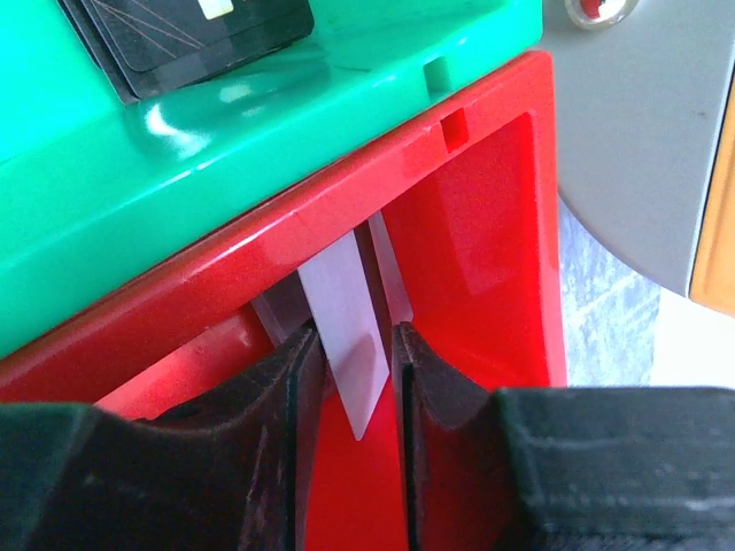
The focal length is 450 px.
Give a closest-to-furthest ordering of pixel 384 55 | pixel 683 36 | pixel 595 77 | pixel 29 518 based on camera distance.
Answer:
pixel 29 518 → pixel 384 55 → pixel 683 36 → pixel 595 77

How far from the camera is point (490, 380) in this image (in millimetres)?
166

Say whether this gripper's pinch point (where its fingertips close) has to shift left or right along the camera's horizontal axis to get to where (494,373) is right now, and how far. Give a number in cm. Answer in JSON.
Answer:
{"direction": "right", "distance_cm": 4.7}

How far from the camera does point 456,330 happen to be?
0.176m

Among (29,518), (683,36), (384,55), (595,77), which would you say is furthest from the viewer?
(595,77)

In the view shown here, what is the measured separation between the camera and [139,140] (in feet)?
0.258

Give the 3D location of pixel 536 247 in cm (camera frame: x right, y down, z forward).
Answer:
(4.4, -0.7, 12.3)

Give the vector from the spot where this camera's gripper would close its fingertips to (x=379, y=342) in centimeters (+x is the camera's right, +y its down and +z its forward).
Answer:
(0.4, 0.9, 1.7)

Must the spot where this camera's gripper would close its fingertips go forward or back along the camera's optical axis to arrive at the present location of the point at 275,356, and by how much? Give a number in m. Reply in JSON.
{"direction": "back", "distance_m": 0.040}

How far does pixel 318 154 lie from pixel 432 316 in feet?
0.407

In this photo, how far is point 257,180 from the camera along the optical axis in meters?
0.065

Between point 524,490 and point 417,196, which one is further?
point 417,196

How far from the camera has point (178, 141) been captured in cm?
7.0

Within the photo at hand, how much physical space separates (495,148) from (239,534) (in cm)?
9.8

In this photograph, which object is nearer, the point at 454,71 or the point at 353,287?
the point at 454,71

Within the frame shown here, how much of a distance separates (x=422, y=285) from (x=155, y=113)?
11.2 centimetres

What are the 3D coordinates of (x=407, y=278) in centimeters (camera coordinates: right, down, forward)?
(1.3, 0.2, 18.3)

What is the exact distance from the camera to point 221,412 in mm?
74

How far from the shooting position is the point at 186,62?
11.7 centimetres

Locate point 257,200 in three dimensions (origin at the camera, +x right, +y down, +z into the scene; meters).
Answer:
(-0.017, -0.011, 0.066)

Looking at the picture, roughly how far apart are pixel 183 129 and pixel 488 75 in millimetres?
61

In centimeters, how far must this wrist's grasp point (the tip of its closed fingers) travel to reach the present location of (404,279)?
4.1

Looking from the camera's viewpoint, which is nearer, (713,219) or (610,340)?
(713,219)

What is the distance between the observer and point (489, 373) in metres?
0.168

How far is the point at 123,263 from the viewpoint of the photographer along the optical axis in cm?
5.7

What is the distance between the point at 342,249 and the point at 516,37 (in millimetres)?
75
